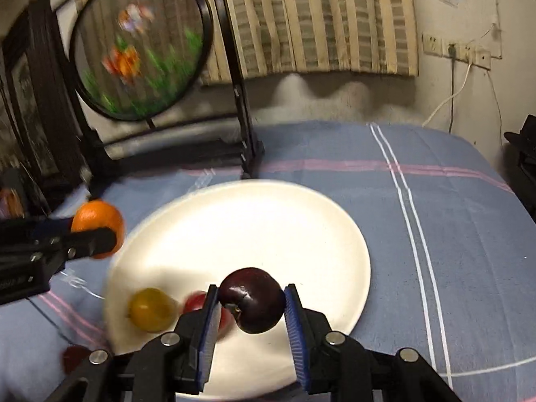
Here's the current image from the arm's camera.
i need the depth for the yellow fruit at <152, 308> About 18.5 cm.
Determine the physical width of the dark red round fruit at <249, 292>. About 2.6 cm.
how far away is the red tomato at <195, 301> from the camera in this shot About 17.7 cm.
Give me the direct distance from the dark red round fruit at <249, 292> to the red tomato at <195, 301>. About 8.5 cm.
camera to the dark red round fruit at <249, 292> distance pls About 10.8 cm.
